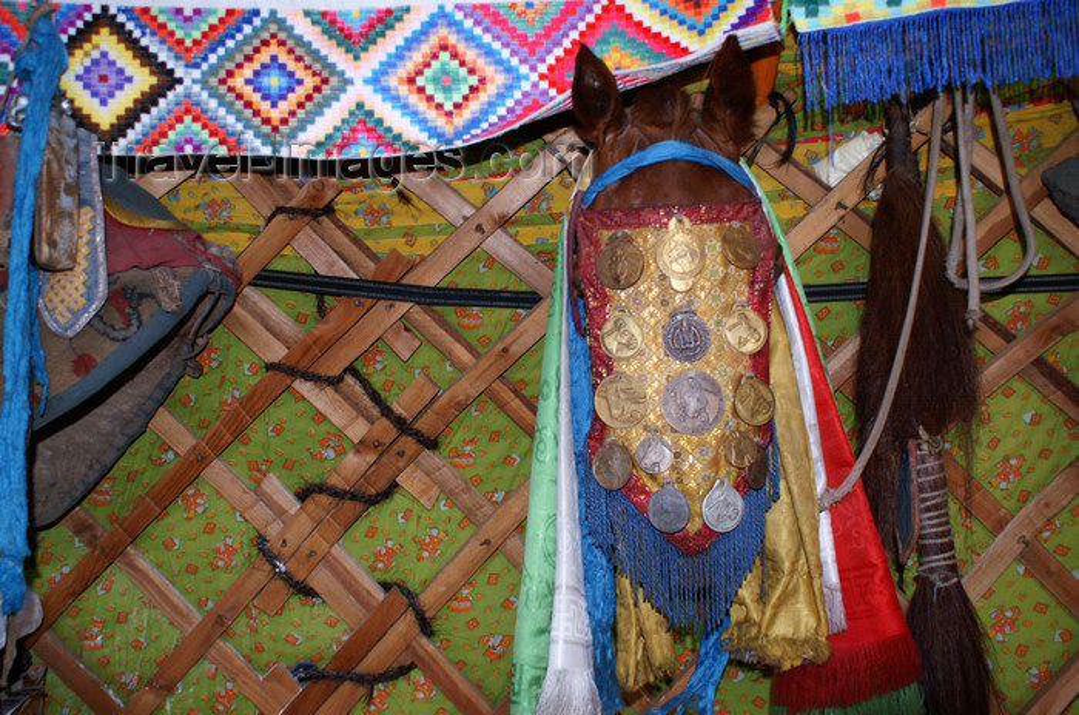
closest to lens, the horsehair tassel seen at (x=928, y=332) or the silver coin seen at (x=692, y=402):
the silver coin
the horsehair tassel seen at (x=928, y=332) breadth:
0.4 ft
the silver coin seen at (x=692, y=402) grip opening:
0.2 ft
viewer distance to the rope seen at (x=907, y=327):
4.8 ft
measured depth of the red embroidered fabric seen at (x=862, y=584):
4.6 ft
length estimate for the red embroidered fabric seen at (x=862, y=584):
1.5 ft
